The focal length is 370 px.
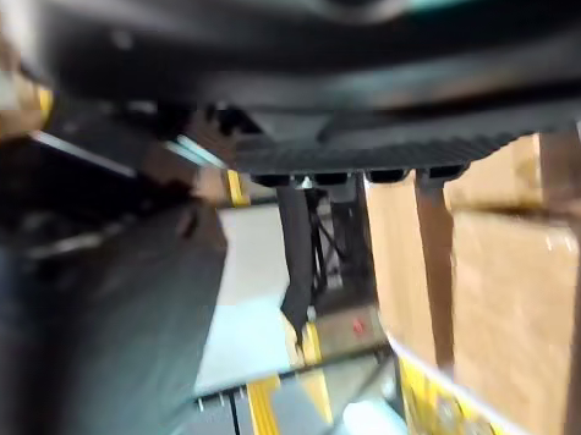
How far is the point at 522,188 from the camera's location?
12.31 inches

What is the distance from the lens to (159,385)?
6.1 cm

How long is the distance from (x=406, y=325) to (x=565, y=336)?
22.8cm

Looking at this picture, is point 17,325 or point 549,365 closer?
point 17,325

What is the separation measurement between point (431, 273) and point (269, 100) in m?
0.424

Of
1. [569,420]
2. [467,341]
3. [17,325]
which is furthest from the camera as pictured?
[467,341]

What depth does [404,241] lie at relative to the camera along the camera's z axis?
469mm

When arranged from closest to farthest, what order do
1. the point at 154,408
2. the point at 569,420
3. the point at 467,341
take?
the point at 154,408 → the point at 569,420 → the point at 467,341

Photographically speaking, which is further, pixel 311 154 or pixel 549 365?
pixel 549 365

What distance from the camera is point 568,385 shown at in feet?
0.897

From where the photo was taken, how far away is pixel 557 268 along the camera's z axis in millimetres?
280

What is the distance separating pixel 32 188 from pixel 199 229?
0.92 inches

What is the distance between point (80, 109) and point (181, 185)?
17mm

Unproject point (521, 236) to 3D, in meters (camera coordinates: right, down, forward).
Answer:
(0.204, 0.017, 0.311)

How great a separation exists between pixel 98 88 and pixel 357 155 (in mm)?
45

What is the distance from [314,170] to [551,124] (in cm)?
4.6

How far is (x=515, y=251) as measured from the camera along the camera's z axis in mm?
319

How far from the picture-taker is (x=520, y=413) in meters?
0.321

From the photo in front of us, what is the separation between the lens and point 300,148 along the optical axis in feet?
0.234

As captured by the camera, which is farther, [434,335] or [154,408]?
[434,335]

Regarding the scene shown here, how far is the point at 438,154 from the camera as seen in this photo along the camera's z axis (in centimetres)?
7.5

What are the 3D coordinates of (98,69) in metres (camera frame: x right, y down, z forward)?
(-0.025, -0.019, 0.052)

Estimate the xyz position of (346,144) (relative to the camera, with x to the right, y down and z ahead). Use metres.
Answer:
(0.011, -0.013, 0.069)
